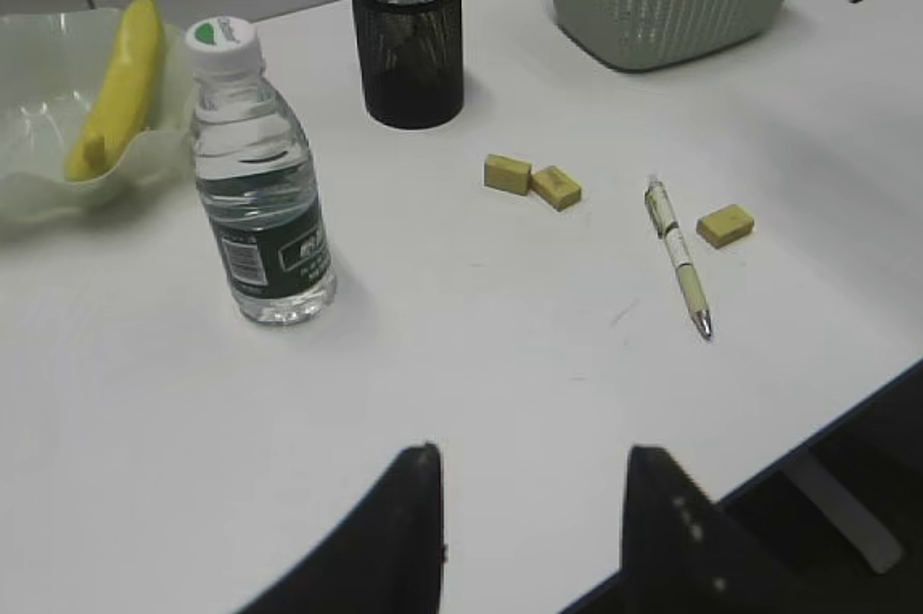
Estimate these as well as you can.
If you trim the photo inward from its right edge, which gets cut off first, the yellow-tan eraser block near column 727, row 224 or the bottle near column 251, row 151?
the yellow-tan eraser block
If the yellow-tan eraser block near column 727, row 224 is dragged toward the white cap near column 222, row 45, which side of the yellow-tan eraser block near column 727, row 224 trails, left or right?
right
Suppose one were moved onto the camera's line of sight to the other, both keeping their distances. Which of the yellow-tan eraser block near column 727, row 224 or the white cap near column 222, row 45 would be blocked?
the yellow-tan eraser block
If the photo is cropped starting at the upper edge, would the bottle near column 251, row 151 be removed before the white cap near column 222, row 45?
no
